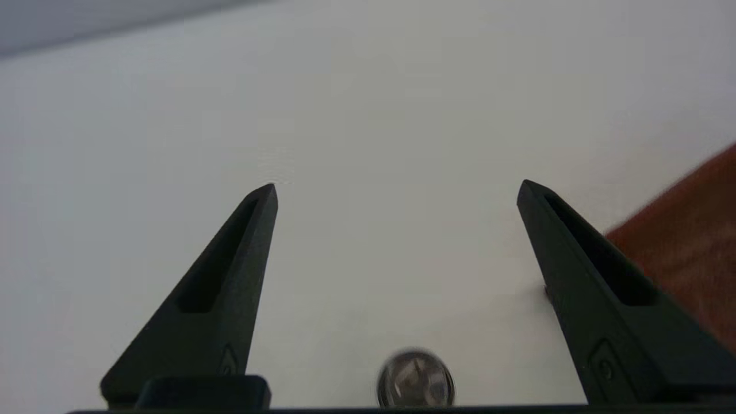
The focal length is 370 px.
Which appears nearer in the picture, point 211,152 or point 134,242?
point 134,242

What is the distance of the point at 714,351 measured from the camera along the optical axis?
6.5 cm

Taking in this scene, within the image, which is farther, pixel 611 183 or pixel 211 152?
pixel 211 152

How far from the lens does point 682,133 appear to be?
25.3 centimetres

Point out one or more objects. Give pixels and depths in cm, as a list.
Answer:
- capsule (414, 380): 15.9 cm

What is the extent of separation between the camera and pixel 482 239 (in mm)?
222

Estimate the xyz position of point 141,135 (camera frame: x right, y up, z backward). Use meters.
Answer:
(-0.184, 0.060, -0.291)

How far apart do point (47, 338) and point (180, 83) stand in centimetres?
21.7

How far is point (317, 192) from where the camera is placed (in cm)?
24.9

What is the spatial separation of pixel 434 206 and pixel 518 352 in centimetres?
9.6

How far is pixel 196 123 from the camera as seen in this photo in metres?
0.29

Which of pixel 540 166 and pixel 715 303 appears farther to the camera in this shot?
pixel 540 166

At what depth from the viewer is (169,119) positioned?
298 millimetres

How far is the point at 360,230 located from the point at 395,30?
213 mm

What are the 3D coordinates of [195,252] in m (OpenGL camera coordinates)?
(-0.112, -0.025, -0.231)

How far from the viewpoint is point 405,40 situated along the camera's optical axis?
1.092ft

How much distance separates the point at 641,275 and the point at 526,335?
121mm

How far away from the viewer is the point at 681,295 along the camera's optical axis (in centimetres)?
15.6
